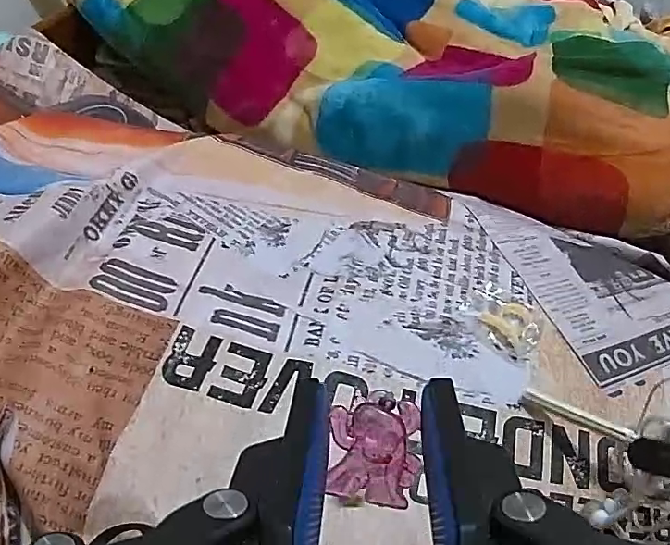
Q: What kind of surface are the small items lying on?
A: They are lying on a cloth with a newspaper-style print.
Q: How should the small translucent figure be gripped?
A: Gently, by the sides of its body.
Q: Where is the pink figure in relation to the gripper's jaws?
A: The pink figure is between the two gripper jaws.
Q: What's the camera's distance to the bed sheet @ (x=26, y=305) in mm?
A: 327
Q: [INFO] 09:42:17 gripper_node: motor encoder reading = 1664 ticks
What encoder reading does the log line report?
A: 1664 ticks
